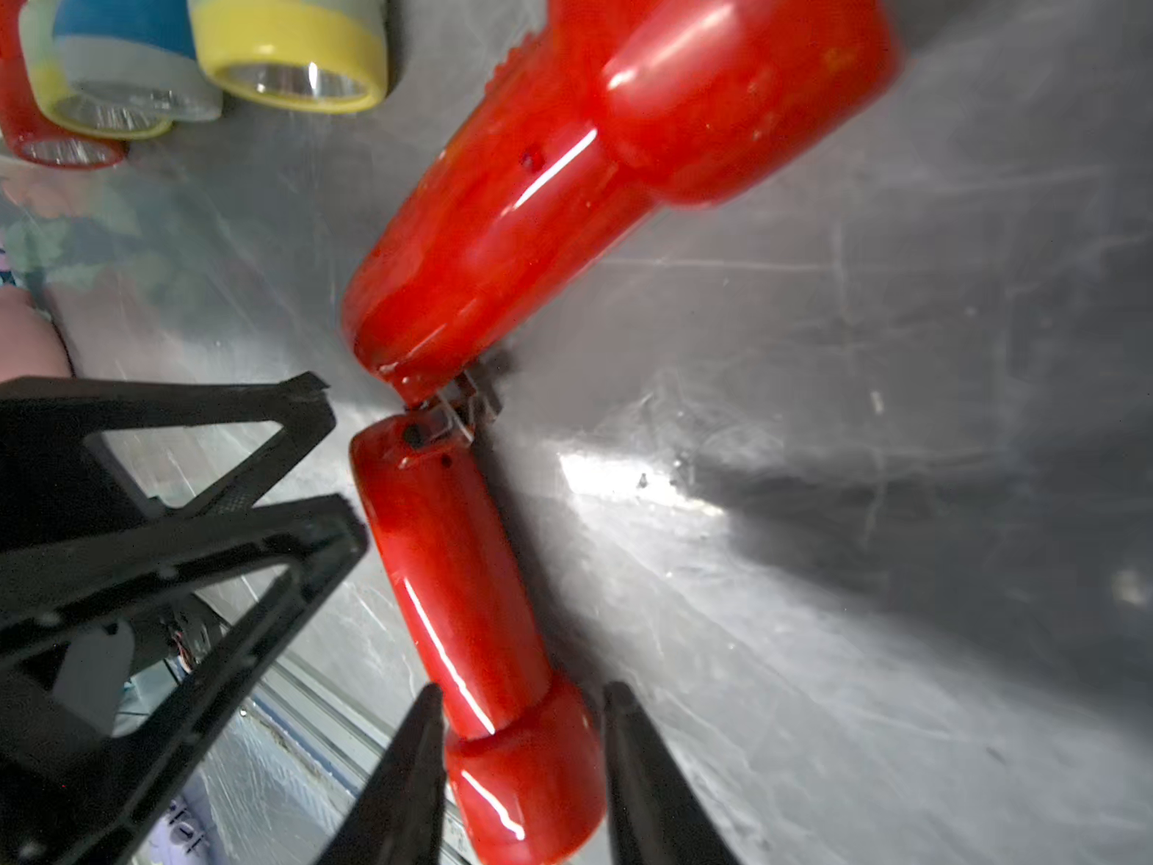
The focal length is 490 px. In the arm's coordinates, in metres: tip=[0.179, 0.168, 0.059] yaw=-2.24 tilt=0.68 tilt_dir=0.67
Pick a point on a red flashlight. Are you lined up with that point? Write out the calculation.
Red flashlight: at (657, 102)
Where the gripper would land if lowered vertically: (639, 573)
Error right in the picture ≈ 0.014 m
Error up in the picture ≈ 0.097 m
Picture right, in the arm's axes = (cos(yaw), sin(yaw)) = (cos(-2.24), sin(-2.24)) = (-0.620, -0.784)
Picture up, in the arm's axes = (-sin(yaw), cos(yaw)) = (0.784, -0.620)
Move = error right × picture right + error up × picture up = 0.014 × (-0.620, -0.784) + 0.097 × (0.784, -0.620) = (0.067, -0.071) m
New position = tip + move = (0.179, 0.168) + (0.067, -0.071) = (0.246, 0.097) m
Distance to move = √(0.067² + (-0.071)²) = 0.098 m
Lined up (within 0.02 m)? 0.098 ≥ 0.02, so no
